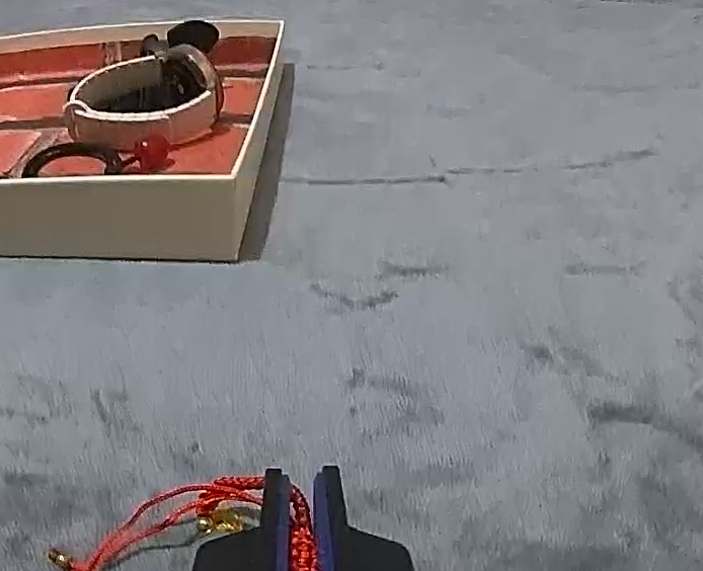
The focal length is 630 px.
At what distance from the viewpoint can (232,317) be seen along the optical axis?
0.649 ft

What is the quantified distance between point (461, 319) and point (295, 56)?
297 mm

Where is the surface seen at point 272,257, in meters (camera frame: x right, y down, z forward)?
(-0.028, -0.010, 0.226)

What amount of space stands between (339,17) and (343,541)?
0.526 metres

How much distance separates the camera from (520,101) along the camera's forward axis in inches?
15.09

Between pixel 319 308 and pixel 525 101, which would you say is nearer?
pixel 319 308

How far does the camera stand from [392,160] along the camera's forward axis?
29.9 cm

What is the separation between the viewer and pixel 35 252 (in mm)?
213

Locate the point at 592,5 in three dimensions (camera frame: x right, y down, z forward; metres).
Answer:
(0.283, -0.326, 0.640)

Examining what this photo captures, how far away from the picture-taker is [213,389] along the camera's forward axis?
172 millimetres

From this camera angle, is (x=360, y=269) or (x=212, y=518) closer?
(x=212, y=518)

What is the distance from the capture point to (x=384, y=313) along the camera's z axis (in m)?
0.204

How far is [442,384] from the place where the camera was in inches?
7.04

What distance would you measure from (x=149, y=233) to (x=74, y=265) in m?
0.031

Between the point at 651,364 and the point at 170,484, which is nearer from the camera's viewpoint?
the point at 170,484

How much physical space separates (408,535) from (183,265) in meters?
0.125

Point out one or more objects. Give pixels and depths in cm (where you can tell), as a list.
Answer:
- red cord bracelet [182,505]
- grey plush blanket [598,257]: 23.6 cm

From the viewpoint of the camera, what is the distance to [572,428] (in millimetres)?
166
